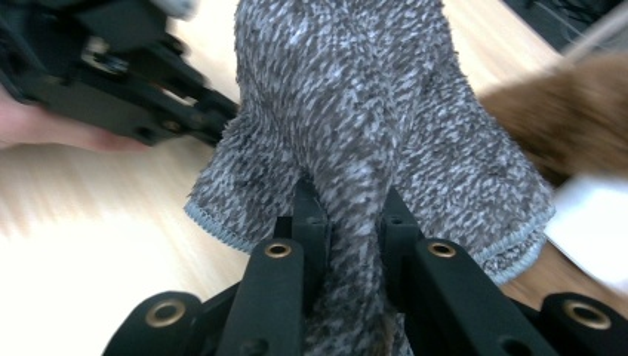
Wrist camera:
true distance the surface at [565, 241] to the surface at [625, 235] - 7.2 cm
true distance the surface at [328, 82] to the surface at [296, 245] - 4.4 cm
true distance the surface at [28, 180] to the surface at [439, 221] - 23.9 cm
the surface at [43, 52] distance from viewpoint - 12.9 cm
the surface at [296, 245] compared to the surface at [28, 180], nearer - the surface at [296, 245]
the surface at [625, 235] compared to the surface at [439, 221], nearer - the surface at [439, 221]
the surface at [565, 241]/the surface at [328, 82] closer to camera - the surface at [328, 82]
